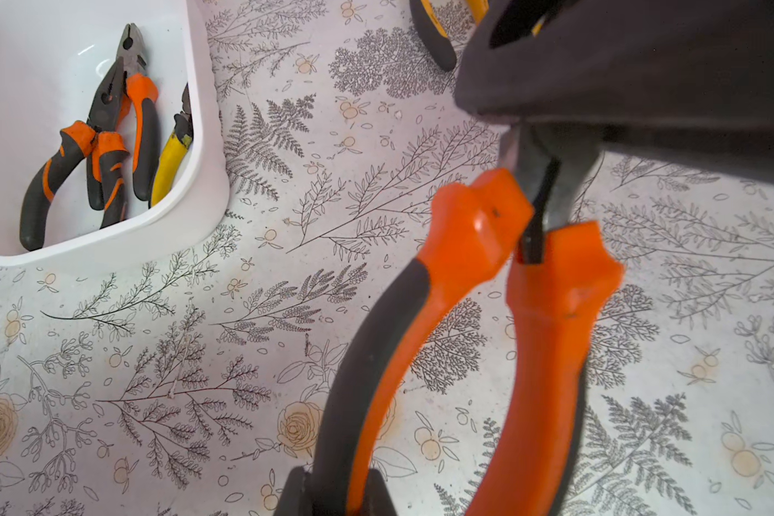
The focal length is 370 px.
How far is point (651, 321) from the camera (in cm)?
20.2
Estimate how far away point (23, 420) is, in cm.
24.7
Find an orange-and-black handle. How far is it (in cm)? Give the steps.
Position in the image: (78, 137)
Edges: (21, 243), (84, 123)
Size in the image = √((84 - 21)² + (243 - 123)²) = 136 px
True size ≈ 9.1 cm
Distance from the camera = focal length × true size / size in the image = 370 × 9.1 / 136 = 24.8 cm
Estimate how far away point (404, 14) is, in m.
0.285
